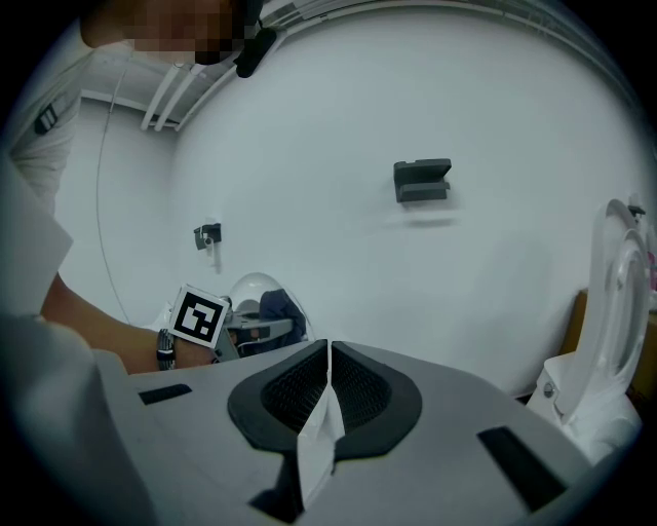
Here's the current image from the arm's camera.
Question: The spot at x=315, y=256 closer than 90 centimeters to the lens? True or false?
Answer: True

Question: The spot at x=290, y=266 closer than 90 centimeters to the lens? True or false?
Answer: True

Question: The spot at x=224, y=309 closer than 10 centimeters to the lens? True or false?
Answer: False

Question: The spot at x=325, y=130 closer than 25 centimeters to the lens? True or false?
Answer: False

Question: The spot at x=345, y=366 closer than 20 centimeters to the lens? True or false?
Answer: True

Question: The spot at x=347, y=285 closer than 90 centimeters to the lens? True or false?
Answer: True

